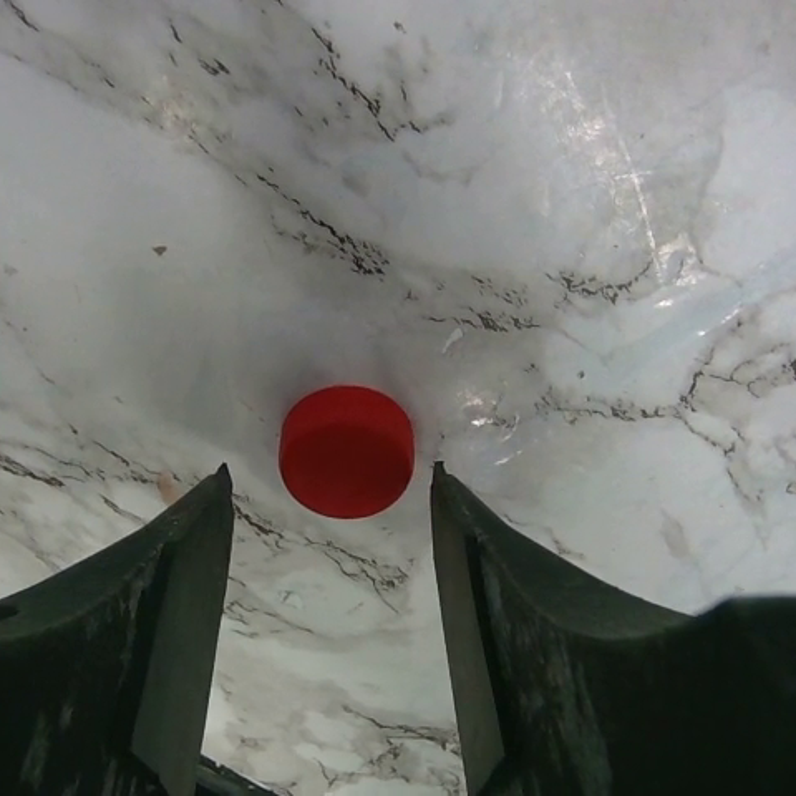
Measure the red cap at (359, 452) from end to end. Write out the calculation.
Actual size: about 3.0 cm
Edges: (281, 452), (413, 452)
Apparent size = 413 - 281 = 132 px
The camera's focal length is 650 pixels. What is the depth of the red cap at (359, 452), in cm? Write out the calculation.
Distance from the camera = focal length * actual size / apparent size = 650 * 3.0 / 132 = 14.8 cm
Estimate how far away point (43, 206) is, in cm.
12.8
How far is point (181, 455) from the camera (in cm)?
16.2
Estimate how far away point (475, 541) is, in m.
0.100
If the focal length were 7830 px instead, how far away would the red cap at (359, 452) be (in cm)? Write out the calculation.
Distance from the camera = focal length * actual size / apparent size = 7830 * 3.0 / 132 = 178.0 cm
